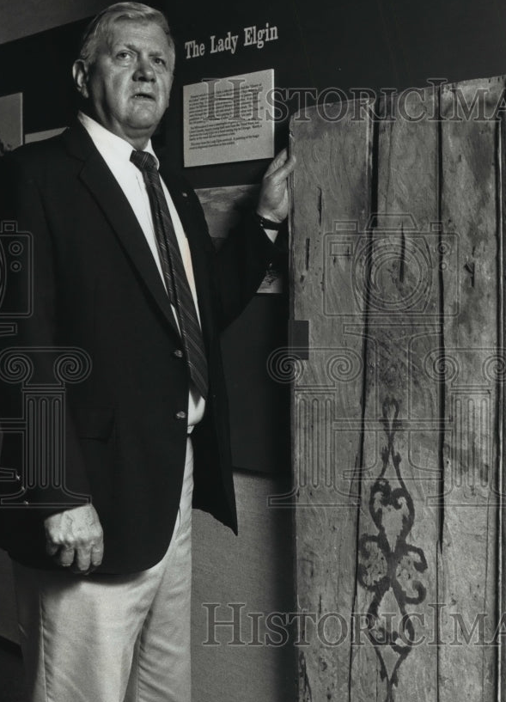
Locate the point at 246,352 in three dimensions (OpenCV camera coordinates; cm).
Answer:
(-1, 0, 223)

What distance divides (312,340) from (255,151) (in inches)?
18.3

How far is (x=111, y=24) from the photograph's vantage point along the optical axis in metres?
2.25

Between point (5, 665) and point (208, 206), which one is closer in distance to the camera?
point (208, 206)

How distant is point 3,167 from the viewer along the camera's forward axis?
2.36 metres

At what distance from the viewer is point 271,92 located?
7.05 feet

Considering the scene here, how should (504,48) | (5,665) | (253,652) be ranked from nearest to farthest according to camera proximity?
(504,48) → (253,652) → (5,665)

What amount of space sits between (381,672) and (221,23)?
157 cm

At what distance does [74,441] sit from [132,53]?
0.93 m

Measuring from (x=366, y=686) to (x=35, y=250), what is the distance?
4.20 feet

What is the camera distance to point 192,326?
2.20 meters

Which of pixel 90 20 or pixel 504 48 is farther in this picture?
pixel 90 20

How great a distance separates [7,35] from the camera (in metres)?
2.56

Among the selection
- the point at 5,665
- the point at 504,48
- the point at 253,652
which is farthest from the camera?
the point at 5,665

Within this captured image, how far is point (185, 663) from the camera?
2.30m

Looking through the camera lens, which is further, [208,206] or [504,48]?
[208,206]

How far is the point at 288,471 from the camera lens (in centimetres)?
220

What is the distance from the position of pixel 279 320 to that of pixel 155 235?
14.0 inches

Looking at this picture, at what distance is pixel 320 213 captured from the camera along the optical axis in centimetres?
212

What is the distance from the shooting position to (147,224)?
2.18m

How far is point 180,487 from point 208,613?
0.34 metres

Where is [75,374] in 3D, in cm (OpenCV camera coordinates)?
(-42, 6, 219)

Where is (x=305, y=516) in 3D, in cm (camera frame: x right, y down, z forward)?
(12, 39, 216)
